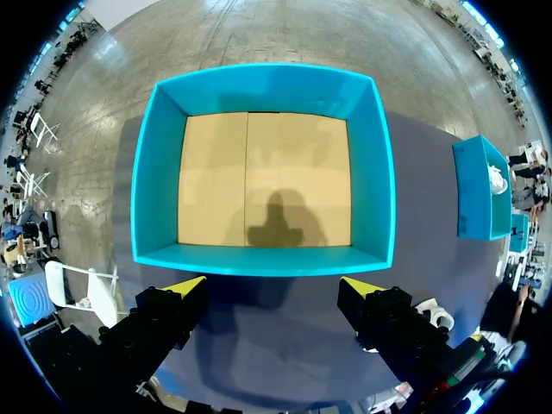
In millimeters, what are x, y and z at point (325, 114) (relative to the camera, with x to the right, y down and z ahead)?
(108, -204, 334)

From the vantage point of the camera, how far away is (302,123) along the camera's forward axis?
1.125ft

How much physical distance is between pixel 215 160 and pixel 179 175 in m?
0.084

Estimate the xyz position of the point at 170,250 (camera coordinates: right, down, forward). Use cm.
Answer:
(-17.9, 6.7, 27.3)

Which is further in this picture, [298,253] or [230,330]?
[230,330]

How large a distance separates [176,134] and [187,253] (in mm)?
237

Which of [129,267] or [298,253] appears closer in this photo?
[298,253]

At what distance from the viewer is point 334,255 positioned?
0.270 m

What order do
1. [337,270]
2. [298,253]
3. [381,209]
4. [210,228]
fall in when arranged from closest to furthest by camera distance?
[337,270] → [381,209] → [298,253] → [210,228]

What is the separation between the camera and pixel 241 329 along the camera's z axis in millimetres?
345

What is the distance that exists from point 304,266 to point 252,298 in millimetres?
186

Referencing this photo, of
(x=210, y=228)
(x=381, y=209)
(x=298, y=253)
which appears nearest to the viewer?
(x=381, y=209)

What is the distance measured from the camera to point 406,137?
0.350 m

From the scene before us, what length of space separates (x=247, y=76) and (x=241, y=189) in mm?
208

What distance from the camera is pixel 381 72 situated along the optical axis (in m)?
1.098

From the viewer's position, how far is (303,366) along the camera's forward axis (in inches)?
13.56

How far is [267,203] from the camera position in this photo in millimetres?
344

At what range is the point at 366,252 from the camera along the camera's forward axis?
27.5 centimetres

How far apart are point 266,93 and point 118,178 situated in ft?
1.407

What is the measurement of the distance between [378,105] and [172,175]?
384 millimetres

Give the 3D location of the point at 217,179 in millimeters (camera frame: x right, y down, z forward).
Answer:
(-111, -62, 343)

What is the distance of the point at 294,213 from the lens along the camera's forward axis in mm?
344
